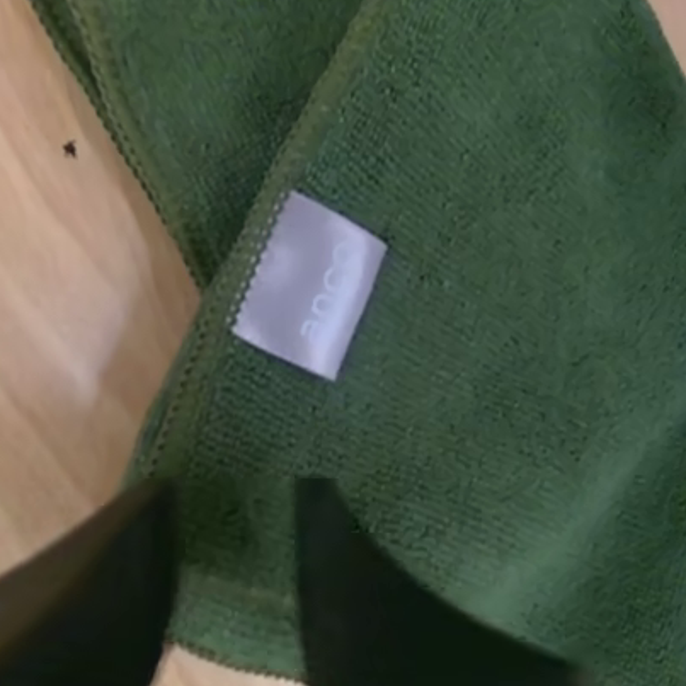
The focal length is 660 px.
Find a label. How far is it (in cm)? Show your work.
Position in the image: (307, 286)
Edge pixels: (280, 358), (341, 216)
Span in the image = √((341 - 280)² + (358 - 216)²) = 155 px
True span ≈ 3.2 cm
Depth = focal length × true span / span in the image = 660 × 3.2 / 155 = 13.6 cm
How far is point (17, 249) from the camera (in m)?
0.140
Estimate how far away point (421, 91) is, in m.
0.145
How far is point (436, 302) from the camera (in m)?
0.156
